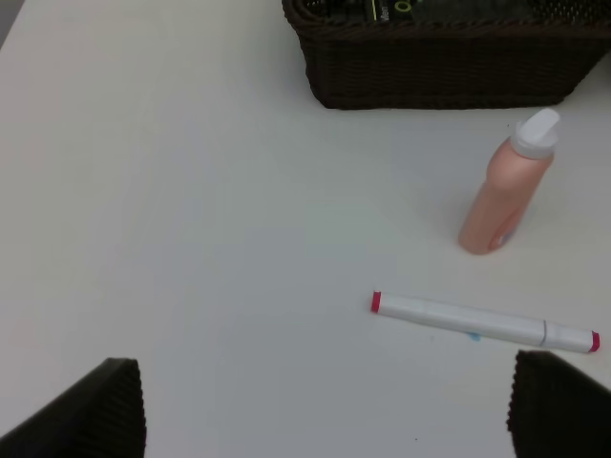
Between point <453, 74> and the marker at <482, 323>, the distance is 213 mm.
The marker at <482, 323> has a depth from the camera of 407 mm.
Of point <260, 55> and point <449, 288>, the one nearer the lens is point <449, 288>.
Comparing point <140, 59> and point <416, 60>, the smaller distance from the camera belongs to point <416, 60>.
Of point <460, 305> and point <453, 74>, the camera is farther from point <453, 74>.
